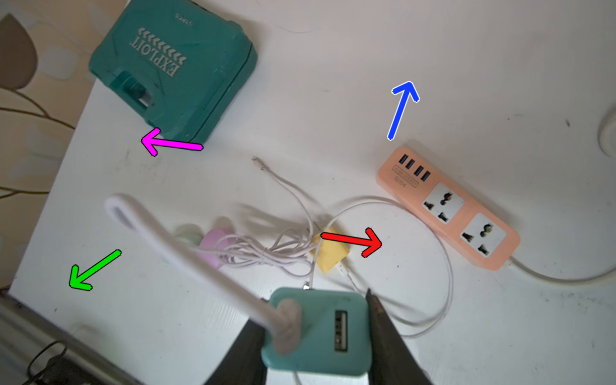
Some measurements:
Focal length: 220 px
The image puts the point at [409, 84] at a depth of 0.31 m.
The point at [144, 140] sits 0.39 m from the camera.
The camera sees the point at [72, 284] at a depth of 0.37 m.
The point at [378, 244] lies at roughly 0.28 m from the camera.
